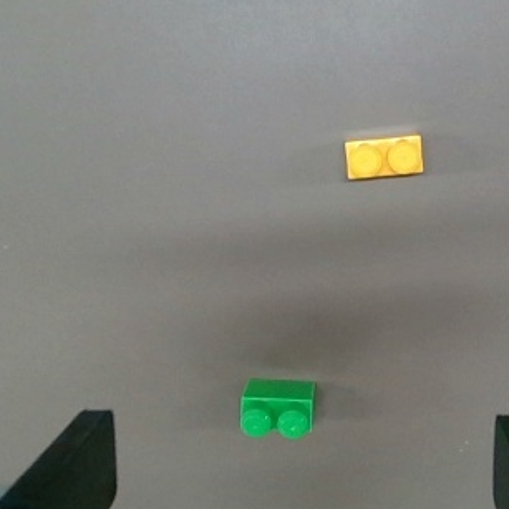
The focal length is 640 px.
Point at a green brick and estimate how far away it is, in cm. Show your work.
Position in the image: (279, 405)
Endpoints: (240, 407), (313, 410)
Size in pixels = √((313 − 240)² + (410 − 407)²) = 73 px
Actual size ≈ 6.3 cm
Depth = focal length × actual size / size in pixels = 640 × 6.3 / 73 = 55.2 cm
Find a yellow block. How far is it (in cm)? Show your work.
Position in the image: (397, 156)
Endpoints: (347, 161), (422, 154)
Size in pixels = √((422 − 347)² + (161 − 154)²) = 75 px
Actual size ≈ 6.1 cm
Depth = focal length × actual size / size in pixels = 640 × 6.1 / 75 = 52.1 cm
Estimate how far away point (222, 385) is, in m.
0.597
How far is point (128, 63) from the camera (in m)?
0.554
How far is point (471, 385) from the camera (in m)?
0.598
